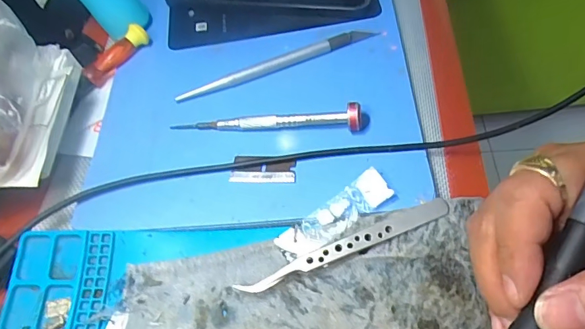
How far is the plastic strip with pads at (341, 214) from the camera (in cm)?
24.0
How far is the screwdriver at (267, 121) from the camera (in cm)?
27.9
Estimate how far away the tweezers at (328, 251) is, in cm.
23.1
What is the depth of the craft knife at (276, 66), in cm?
30.9
